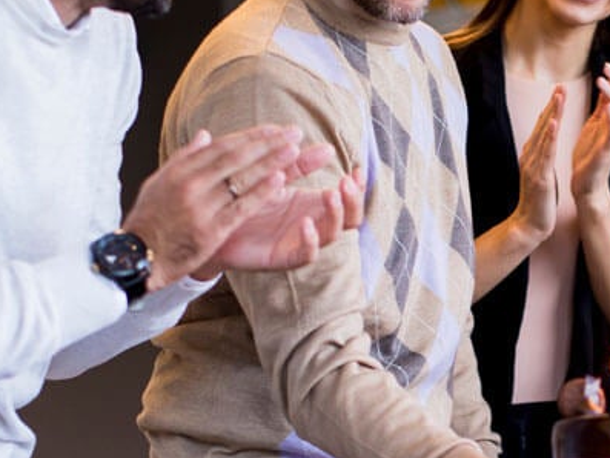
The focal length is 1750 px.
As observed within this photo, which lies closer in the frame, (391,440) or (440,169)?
(391,440)

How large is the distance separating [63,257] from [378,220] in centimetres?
50

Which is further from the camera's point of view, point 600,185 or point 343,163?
point 600,185

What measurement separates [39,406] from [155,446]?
652 cm

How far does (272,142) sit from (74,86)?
0.21 meters

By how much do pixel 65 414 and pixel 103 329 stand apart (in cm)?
673

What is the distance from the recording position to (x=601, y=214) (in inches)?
99.3

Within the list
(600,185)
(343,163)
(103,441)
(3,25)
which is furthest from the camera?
(103,441)

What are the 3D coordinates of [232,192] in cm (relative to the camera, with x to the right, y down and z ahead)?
(-7, -3, 164)

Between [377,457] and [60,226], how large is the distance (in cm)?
39

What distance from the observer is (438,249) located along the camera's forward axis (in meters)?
2.10

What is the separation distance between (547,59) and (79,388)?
5901mm

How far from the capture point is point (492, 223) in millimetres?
2641

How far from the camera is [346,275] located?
1.85 metres

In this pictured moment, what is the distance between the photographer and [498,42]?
2747 millimetres

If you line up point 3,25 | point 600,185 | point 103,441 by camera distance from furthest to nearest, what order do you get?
point 103,441 > point 600,185 > point 3,25

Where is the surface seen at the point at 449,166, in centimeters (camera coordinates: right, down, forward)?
(18, -8, 221)

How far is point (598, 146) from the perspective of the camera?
2.47 meters

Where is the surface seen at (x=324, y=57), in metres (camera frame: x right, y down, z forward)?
(0.02, -0.20, 2.02)

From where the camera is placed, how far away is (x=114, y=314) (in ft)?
5.26

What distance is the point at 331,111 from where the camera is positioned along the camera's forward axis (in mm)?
1933

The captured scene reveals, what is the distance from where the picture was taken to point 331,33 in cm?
207
